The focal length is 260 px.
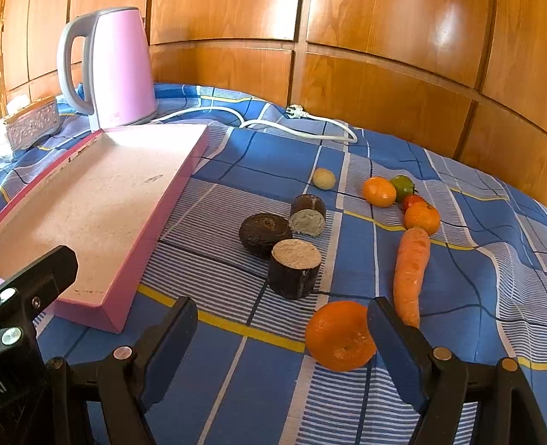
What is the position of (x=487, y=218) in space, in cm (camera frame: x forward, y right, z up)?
(28.6, 30.6, 0.7)

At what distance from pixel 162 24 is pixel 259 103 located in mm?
337

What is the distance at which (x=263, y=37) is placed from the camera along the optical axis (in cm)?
44.3

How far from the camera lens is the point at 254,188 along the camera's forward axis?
284 millimetres

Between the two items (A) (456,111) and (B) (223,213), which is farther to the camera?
(A) (456,111)

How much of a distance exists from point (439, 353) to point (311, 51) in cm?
54.5

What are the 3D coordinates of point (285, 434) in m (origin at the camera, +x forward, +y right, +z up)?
(0.099, 0.005, -0.105)

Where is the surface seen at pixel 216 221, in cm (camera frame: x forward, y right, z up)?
(23.2, -5.1, 0.1)

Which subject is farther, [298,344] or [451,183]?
[451,183]

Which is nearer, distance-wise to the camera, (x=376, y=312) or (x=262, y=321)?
(x=376, y=312)

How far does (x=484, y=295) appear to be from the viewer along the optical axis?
164mm

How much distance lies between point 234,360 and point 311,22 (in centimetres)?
55.1

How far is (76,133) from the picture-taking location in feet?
1.38

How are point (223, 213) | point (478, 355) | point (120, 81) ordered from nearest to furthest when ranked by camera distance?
point (478, 355) → point (223, 213) → point (120, 81)

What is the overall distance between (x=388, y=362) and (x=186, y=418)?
0.332 feet

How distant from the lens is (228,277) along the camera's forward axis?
0.592 ft

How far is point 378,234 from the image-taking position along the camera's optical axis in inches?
9.51

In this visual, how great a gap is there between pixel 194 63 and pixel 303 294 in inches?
22.49

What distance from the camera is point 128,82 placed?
362 mm

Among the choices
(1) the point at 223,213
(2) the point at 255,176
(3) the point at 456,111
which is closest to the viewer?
(1) the point at 223,213

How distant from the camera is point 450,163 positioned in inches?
16.91

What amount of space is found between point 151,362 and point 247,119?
1.572 ft

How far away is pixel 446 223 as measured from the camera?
0.894 ft
